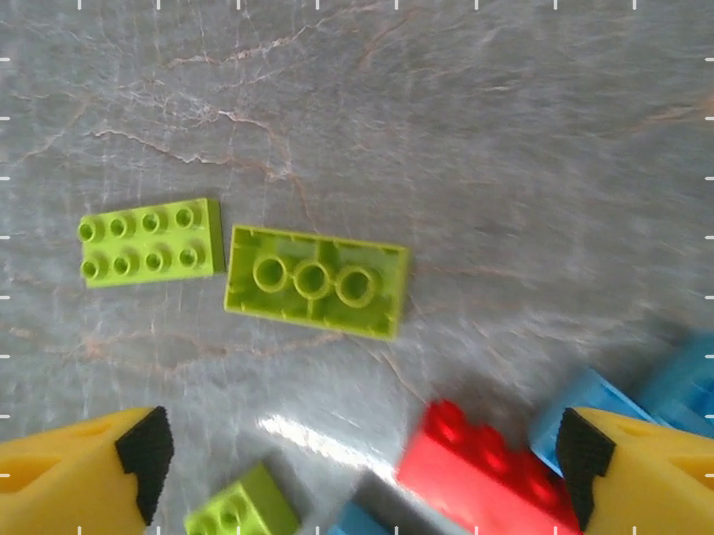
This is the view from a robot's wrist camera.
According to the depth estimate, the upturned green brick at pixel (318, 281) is 15.8 cm from the camera.
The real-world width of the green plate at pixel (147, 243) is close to 3.2 cm.
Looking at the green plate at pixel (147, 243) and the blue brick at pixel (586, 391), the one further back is the green plate.
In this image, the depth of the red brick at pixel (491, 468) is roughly 13.5 cm.
